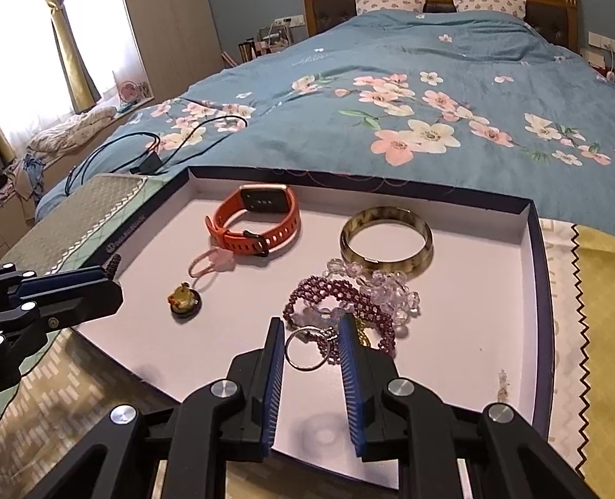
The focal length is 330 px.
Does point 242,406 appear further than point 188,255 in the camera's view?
No

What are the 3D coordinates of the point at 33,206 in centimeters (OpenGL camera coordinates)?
(-165.4, 25.2, -147.3)

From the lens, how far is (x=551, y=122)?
0.554m

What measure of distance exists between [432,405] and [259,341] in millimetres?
124

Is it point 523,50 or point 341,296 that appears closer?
point 341,296

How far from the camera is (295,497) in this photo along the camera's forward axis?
115 mm

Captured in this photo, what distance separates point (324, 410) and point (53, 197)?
1.009 metres

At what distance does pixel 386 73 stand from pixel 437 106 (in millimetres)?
185

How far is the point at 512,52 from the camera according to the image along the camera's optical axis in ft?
3.445

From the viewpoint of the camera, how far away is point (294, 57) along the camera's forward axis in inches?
44.87

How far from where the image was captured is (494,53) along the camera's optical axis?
41.18 inches

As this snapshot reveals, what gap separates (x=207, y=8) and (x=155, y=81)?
0.867 meters

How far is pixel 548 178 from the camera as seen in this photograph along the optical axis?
1.198 feet

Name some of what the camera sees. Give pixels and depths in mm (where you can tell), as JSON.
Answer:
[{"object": "mottled horn-coloured bangle", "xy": [384, 241]}, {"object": "thin metal ring", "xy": [305, 348]}, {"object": "pink looped hair tie", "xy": [213, 263]}, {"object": "small round yellow charm", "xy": [183, 300], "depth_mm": 200}, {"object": "orange rubbery watch", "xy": [256, 218], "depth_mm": 266}]

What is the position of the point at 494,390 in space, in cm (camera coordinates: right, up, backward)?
(9.1, -6.9, -13.3)

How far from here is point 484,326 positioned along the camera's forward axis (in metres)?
0.160

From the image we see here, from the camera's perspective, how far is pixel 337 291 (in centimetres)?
17.9

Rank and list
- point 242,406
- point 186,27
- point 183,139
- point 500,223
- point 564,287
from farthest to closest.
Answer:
point 186,27 → point 183,139 → point 500,223 → point 564,287 → point 242,406
